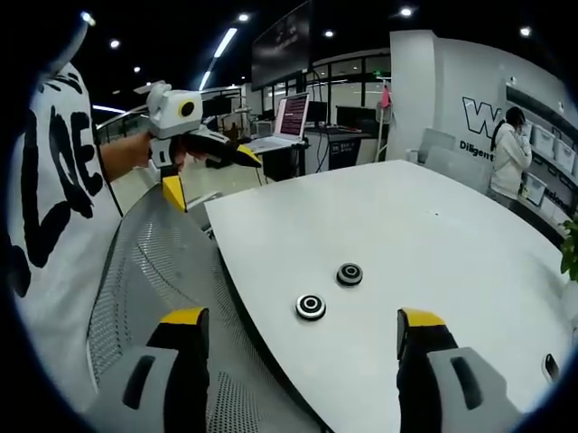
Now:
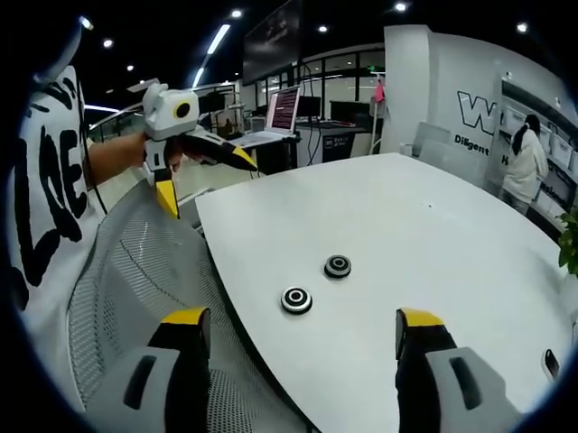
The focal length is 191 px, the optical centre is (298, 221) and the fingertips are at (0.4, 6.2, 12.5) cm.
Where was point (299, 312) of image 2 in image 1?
[313, 319]
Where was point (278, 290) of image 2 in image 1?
[293, 298]
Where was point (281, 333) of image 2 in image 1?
[295, 338]
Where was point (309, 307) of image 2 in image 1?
[322, 314]
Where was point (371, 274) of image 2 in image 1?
[381, 281]
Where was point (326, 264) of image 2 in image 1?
[338, 272]
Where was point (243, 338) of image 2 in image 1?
[256, 342]
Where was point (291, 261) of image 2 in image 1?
[303, 268]
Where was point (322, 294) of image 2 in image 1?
[335, 301]
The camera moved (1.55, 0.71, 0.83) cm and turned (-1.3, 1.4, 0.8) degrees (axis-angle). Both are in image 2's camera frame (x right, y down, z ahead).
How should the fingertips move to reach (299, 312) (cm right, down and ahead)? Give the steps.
Match in image 1: (313, 319)
Lens distortion: too large to triangulate
Depth ≈ 24.0 cm
Right of the camera ≈ 0.1 cm
Down from the camera ≈ 12.5 cm
From the fingertips = (right, down, depth) − fingertips = (0.1, 12.5, 24.0) − (0.4, 6.2, 12.5) = (-0.3, 6.3, 11.5) cm
Would closing now pinch that exact spot? no
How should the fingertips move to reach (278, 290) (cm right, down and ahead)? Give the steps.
Match in image 1: (293, 298)
Lens distortion: too large to triangulate
Depth ≈ 28.1 cm
Right of the camera ≈ -3.1 cm
Down from the camera ≈ 10.7 cm
From the fingertips = (right, down, depth) − fingertips = (-3.1, 10.7, 28.1) − (0.4, 6.2, 12.5) = (-3.5, 4.5, 15.6) cm
Would closing now pinch that exact spot? no
